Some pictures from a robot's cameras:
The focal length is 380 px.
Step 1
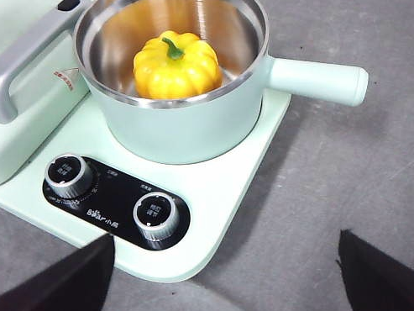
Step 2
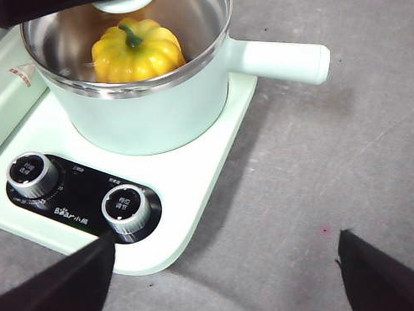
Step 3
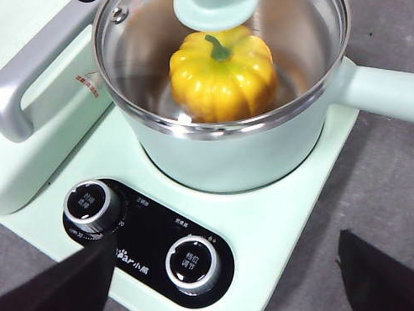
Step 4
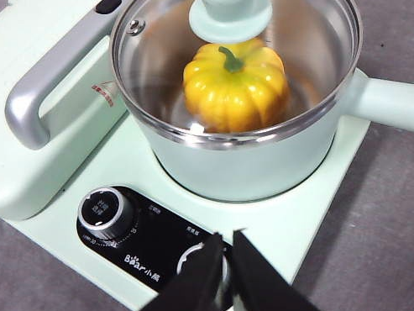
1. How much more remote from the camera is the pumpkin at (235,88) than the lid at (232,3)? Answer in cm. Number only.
7
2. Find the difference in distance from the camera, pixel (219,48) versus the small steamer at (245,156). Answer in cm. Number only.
5
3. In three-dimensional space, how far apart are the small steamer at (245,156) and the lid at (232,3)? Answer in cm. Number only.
8
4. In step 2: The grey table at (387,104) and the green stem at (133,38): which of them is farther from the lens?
grey table
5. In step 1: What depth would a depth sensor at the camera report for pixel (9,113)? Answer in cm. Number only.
32
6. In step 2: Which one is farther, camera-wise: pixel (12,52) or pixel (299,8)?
pixel (299,8)
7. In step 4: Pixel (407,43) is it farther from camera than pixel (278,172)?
Yes
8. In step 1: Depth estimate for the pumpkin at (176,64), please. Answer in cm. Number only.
33
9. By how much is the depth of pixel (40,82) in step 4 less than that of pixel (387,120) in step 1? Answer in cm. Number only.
15
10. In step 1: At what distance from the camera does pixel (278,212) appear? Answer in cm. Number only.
36
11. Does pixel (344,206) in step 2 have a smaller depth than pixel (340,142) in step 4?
No
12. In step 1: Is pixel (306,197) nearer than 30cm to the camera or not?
No
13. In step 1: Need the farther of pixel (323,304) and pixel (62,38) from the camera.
pixel (62,38)
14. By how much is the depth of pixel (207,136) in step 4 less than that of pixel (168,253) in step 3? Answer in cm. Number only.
4
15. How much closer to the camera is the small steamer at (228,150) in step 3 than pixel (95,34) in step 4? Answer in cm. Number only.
7
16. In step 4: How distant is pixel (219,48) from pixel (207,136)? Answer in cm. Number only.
9
